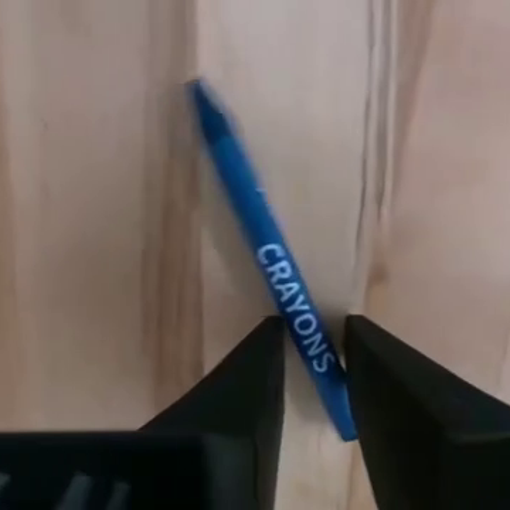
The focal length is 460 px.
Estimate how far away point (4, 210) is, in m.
0.10
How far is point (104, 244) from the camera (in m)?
0.10
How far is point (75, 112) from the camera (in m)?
0.10
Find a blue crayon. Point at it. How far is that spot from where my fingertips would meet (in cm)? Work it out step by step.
Where the fingertips would meet: at (320, 335), depth ≈ 10.9 cm
Blue crayon: at (267, 255), depth ≈ 9.6 cm
Forward = object depth - fingertip depth = 9.6 - 10.9 = -1.3 cm
Right of the fingertips ≈ -1.2 cm
Down from the fingertips ≈ -1.9 cm
Total distance = √(forward² + right² + down²) = √((-1.3)² + (-1.2)² + (-1.9)²) = 2.6 cm
